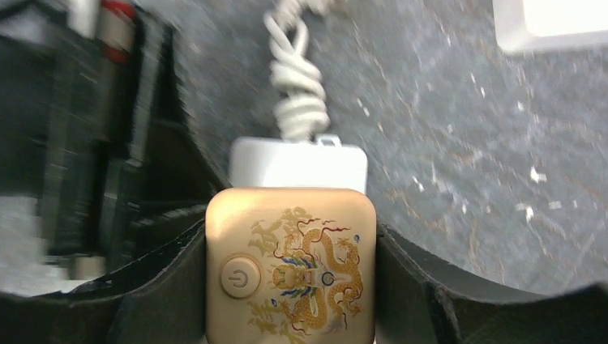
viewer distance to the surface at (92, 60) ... 0.103 meters
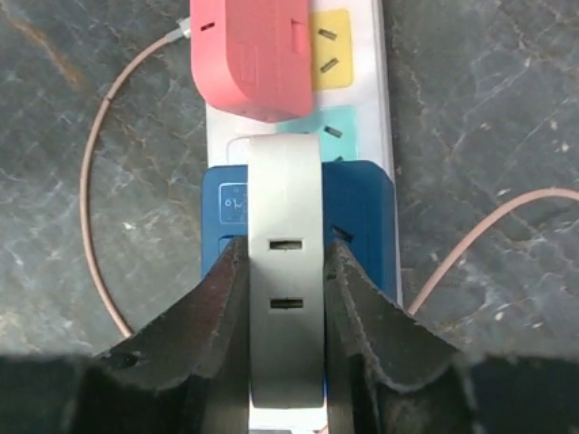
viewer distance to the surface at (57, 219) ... 0.304 meters
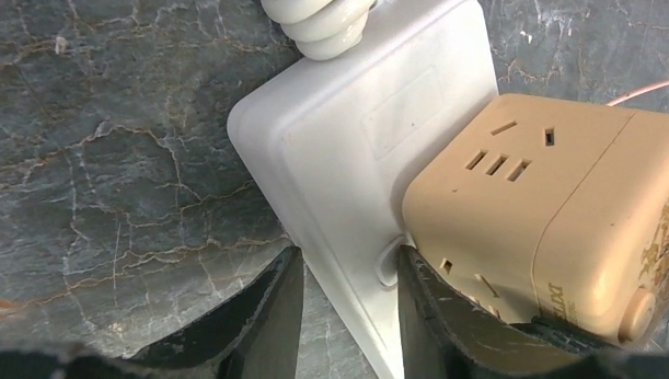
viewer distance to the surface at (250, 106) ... 0.122 meters
